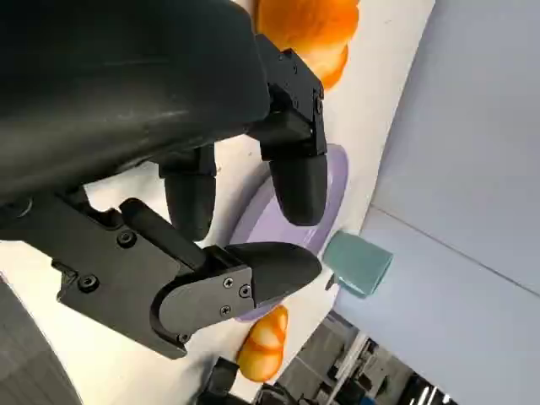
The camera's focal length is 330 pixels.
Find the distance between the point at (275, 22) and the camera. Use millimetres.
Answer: 180 millimetres
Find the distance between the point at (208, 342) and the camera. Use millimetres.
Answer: 343 millimetres
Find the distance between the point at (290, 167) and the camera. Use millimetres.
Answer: 141 millimetres
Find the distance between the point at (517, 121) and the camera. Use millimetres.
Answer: 434 millimetres
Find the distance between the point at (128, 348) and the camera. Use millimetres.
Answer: 237 millimetres
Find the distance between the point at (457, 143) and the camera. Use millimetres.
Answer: 492 millimetres
